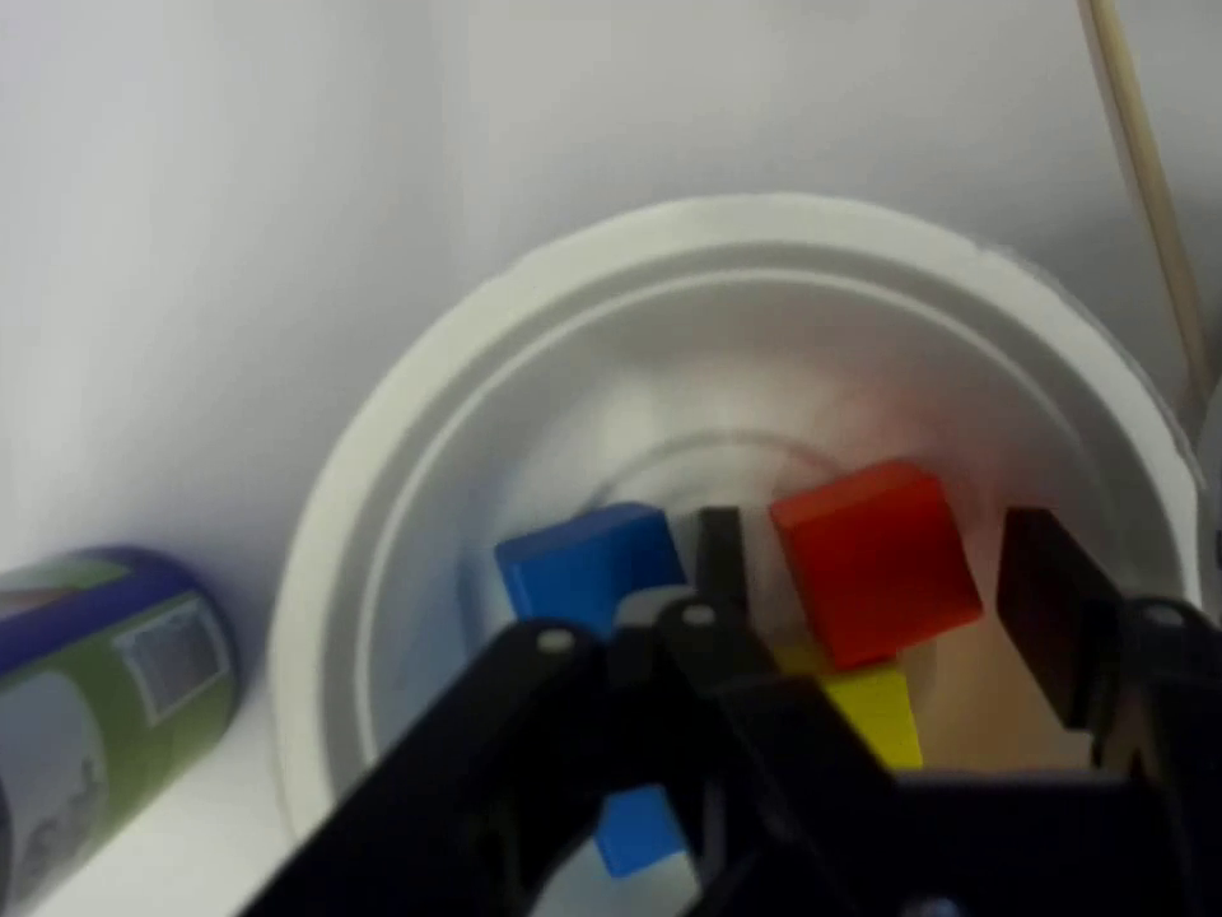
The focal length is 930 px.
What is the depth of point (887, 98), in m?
0.212
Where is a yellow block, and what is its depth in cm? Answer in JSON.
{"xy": [864, 692], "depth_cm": 18.0}
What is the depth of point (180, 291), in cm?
19.8
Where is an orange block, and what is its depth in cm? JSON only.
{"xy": [864, 530], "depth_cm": 17.9}
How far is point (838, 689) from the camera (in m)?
0.179
